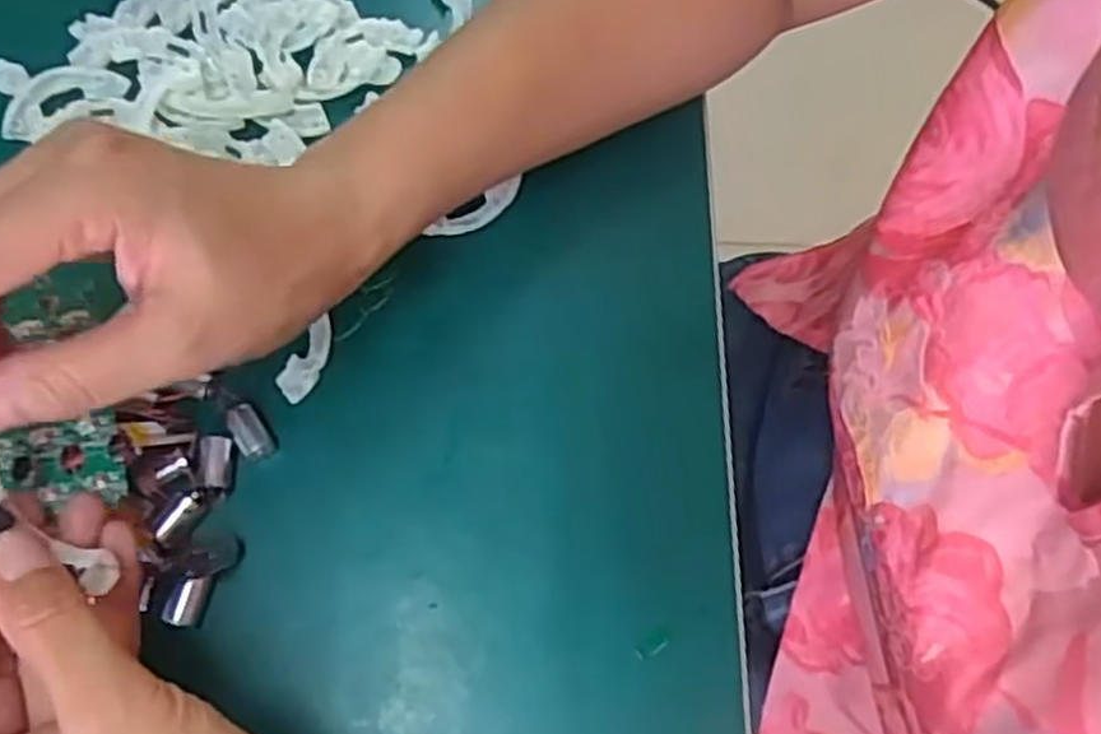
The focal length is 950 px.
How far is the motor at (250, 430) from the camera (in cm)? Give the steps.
Edges: (233, 403), (267, 457)
True span ≈ 2.3 cm
Apparent span = √((267 - 233)² + (457 - 403)²) = 64 px
Distance = focal length · true span / apparent span = 950 · 2.3 / 64 = 34.1 cm
